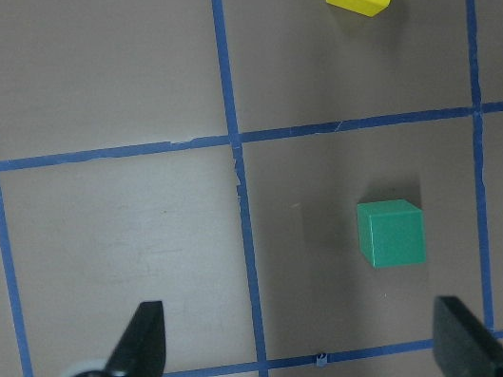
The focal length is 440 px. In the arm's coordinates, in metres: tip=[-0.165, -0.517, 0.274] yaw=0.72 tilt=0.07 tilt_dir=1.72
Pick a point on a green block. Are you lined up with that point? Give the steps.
Green block: at (390, 225)
Spot straight below the gripper: (266, 192)
Error right in the image ≈ 0.108 m
Error up in the image ≈ -0.026 m
Image right, in the arm's axes = (cos(yaw), sin(yaw)) = (cos(0.72), sin(0.72)) = (0.752, 0.659)
Image up, in the arm's axes = (-sin(yaw), cos(yaw)) = (-0.659, 0.752)
Move = error right * image right + error up * image up = 0.108 * (0.752, 0.659) + (-0.026) * (-0.659, 0.752) = (0.098, 0.052) m
Goal = tip + move = (-0.165, -0.517) + (0.098, 0.052) = (-0.067, -0.465) m
Distance to move = sqrt(0.098^2 + 0.052^2) = 0.111 m
Lined up (within 0.02 m)? 0.111 >= 0.02, so no
